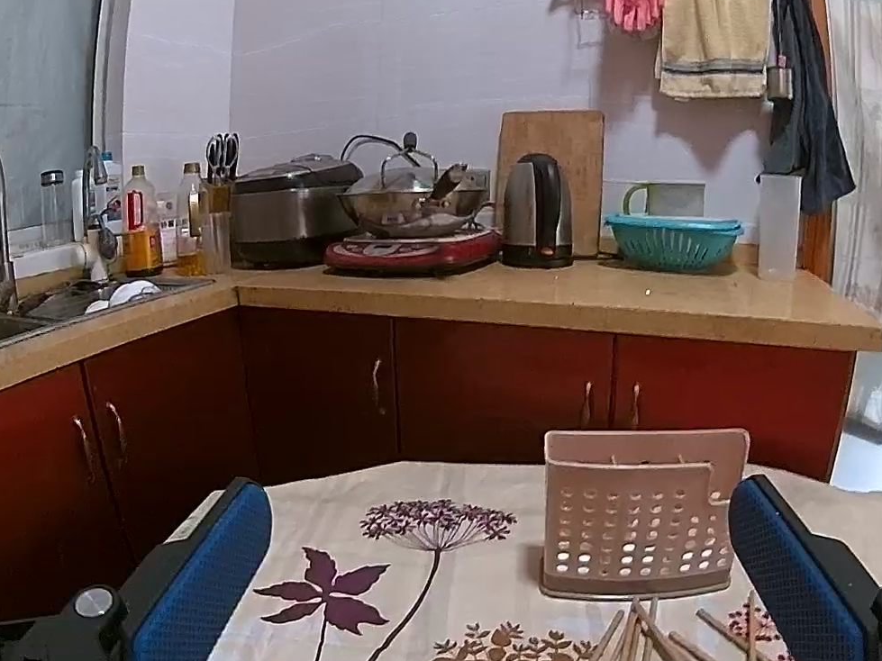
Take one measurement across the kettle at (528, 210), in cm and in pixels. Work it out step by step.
Physical size ~ 13.6 cm
Endpoints: (504, 210), (570, 210)
Size in the image = 570 - 504 = 66 px
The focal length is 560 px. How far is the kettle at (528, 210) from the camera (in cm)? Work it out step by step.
Distance = focal length * physical size / size in the image = 560 * 13.6 / 66 = 115.4 cm
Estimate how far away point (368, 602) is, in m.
0.450
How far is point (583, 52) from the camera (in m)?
1.217
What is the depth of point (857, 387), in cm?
139.1
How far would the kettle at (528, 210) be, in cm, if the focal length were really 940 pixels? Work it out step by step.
Distance = focal length * physical size / size in the image = 940 * 13.6 / 66 = 193.7 cm
